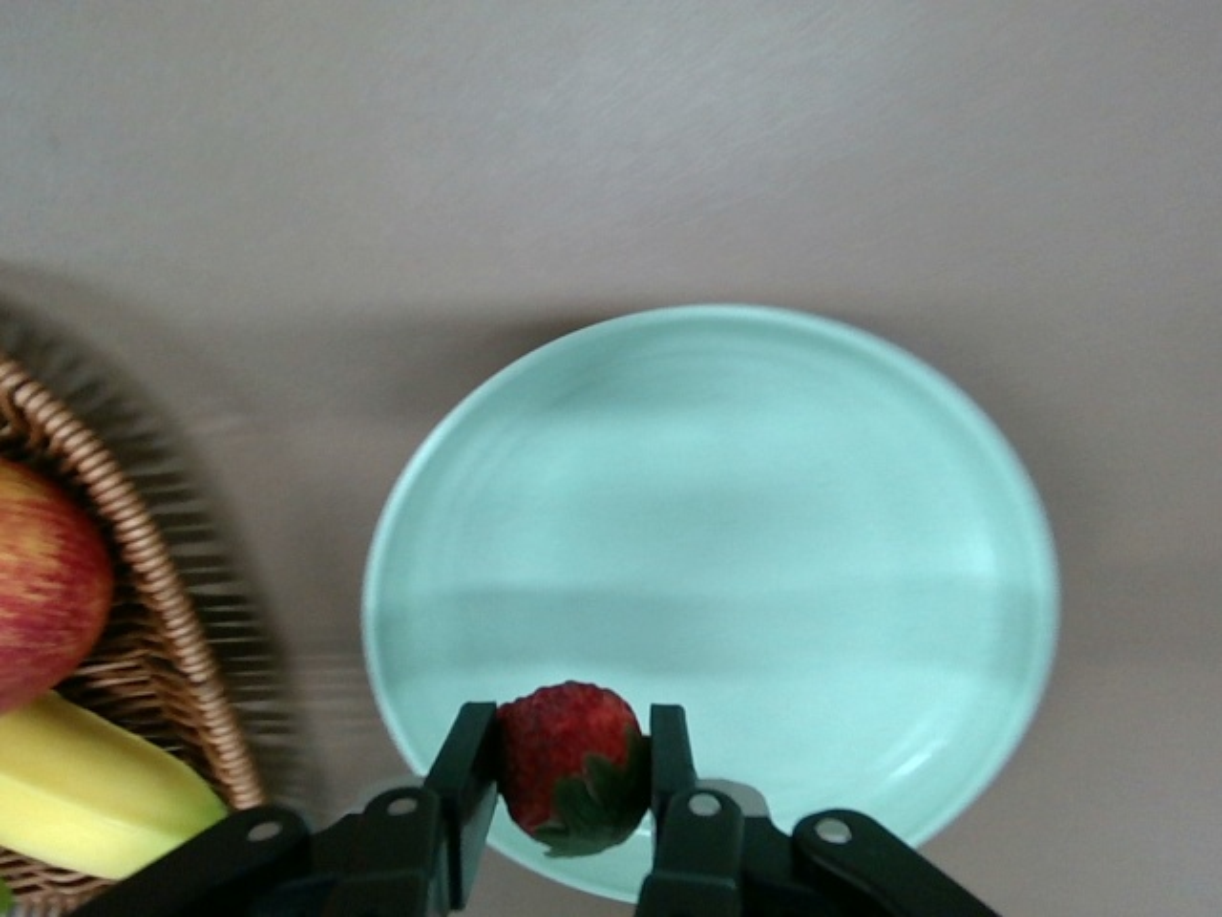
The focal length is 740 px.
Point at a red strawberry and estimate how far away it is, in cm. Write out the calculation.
Pixel: (571, 763)
Edges: (572, 683), (577, 854)
Size in pixels = sqrt((577 - 572)^2 + (854 - 683)^2) = 171 px
Real size: about 3.2 cm
Depth = focal length * real size / size in pixels = 740 * 3.2 / 171 = 13.8 cm
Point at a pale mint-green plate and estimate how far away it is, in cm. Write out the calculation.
Pixel: (762, 533)
Edges: (383, 511), (1058, 609)
Size in pixels = sqrt((1058 - 383)^2 + (609 - 511)^2) = 682 px
Real size: about 18.9 cm
Depth = focal length * real size / size in pixels = 740 * 18.9 / 682 = 20.5 cm
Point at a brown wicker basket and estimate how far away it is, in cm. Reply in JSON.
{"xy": [142, 554], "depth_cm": 19.9}
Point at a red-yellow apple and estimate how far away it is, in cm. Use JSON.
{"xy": [33, 598], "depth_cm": 18.3}
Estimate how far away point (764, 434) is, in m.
0.214
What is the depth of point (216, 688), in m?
0.215
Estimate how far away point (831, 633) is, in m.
0.234
